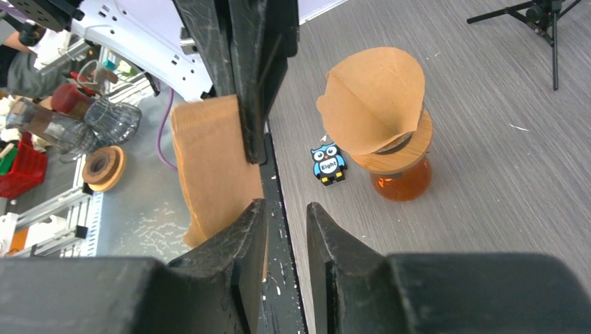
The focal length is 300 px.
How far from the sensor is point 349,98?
0.327 meters

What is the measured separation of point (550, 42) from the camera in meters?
0.422

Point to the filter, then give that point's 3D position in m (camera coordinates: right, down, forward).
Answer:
(210,156), at (-0.030, -0.005, 0.111)

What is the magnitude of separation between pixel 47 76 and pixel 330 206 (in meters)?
1.274

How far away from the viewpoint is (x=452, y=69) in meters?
0.503

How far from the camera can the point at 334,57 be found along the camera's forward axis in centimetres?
62.0

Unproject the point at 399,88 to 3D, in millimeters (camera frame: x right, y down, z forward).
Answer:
(112, -86, 313)

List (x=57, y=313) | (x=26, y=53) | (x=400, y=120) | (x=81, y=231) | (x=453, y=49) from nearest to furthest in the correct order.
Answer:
(x=57, y=313)
(x=400, y=120)
(x=453, y=49)
(x=81, y=231)
(x=26, y=53)

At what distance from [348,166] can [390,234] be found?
0.432 feet

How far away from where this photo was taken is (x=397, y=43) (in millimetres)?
569

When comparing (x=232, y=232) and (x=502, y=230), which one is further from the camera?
(x=502, y=230)

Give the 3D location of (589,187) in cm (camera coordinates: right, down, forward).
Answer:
(36.7, 2.1, 36.9)

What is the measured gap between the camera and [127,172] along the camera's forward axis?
741mm

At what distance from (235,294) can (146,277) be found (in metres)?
0.041

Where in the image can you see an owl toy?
[327, 163]

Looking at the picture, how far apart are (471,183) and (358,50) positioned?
336mm

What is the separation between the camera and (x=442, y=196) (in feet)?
1.420

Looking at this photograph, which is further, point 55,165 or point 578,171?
point 55,165

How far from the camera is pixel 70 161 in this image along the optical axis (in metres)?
0.775
